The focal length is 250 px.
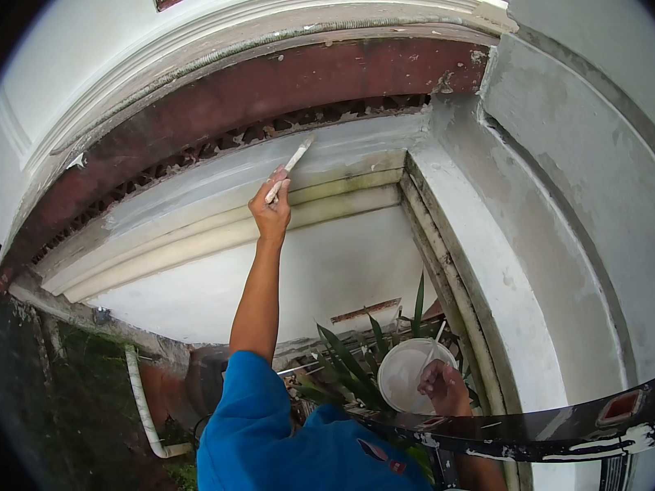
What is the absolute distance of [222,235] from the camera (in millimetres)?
750

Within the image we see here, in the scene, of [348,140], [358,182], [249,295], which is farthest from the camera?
[358,182]

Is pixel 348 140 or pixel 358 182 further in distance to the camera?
pixel 358 182

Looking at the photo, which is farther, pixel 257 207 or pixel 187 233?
pixel 187 233

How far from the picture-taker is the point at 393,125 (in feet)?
1.86

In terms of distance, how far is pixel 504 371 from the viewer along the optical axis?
0.32 metres

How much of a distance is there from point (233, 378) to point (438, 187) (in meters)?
0.53

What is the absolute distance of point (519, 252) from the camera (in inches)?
14.65

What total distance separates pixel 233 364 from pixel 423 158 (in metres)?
0.58

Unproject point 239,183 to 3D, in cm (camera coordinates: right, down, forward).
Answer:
(-21.8, -15.3, 58.3)

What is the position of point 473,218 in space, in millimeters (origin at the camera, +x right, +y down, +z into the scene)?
(292, -57, 443)

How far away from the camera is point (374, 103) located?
20.15 inches

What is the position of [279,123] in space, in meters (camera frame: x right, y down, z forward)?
(-0.119, -0.292, 0.546)

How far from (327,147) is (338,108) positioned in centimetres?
10.6

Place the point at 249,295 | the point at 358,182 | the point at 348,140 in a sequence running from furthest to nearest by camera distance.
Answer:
the point at 358,182, the point at 348,140, the point at 249,295

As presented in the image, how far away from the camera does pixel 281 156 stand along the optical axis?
1.872 feet

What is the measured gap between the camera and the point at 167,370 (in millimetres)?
1464

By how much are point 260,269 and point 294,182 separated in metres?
0.26

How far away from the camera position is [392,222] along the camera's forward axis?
3.061 ft

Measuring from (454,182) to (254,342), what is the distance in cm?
51.7

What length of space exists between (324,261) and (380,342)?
0.43 m

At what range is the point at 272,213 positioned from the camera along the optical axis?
42.8cm

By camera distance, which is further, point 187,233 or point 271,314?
point 187,233
